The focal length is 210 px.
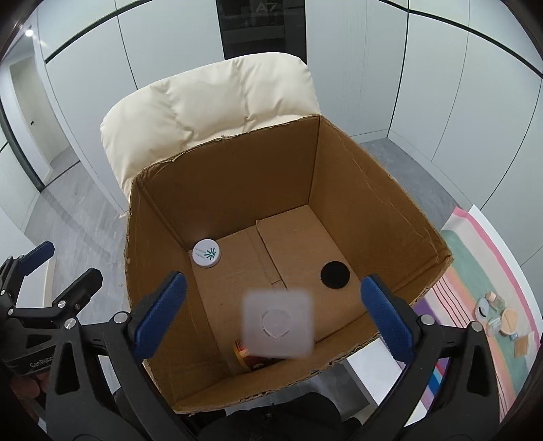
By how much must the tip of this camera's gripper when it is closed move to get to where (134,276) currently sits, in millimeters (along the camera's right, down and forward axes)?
(-133, 24, 32)

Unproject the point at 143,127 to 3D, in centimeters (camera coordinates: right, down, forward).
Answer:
(-26.0, -17.5, 33.8)

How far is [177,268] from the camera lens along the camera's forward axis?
29.8 cm

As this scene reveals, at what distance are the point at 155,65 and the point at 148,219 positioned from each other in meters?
0.71

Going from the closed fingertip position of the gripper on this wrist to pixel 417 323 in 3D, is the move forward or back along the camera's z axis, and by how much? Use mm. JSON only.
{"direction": "back", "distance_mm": 69}

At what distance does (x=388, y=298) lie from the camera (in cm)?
7.8

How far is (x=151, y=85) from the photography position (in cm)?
33.3

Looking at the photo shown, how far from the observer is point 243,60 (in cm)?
38.8

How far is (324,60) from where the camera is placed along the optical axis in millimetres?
788

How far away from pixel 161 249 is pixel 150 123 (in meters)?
0.27

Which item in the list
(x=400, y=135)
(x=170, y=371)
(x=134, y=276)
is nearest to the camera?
(x=170, y=371)

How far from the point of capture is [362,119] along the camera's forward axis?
1162 millimetres

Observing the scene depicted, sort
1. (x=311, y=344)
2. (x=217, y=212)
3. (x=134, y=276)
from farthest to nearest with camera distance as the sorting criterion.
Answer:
(x=217, y=212)
(x=311, y=344)
(x=134, y=276)

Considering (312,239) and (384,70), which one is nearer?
(312,239)

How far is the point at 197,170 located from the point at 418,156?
57.10 inches

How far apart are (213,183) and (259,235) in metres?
0.16

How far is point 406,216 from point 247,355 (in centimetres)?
27.1

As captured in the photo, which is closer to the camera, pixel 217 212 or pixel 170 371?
pixel 170 371

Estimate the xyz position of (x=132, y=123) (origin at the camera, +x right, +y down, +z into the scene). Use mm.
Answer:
(-281, -182, 323)

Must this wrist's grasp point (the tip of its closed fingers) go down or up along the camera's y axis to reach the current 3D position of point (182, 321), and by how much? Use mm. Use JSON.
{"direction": "down", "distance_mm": 99}

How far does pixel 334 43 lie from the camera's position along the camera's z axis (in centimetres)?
72.2

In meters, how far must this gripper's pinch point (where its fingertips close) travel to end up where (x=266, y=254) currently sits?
0.27

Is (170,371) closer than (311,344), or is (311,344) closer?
(170,371)

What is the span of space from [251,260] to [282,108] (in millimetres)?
341

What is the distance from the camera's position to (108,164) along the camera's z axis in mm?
747

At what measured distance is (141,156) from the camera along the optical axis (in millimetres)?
348

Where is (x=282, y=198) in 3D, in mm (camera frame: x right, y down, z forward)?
(20, -30, 408)
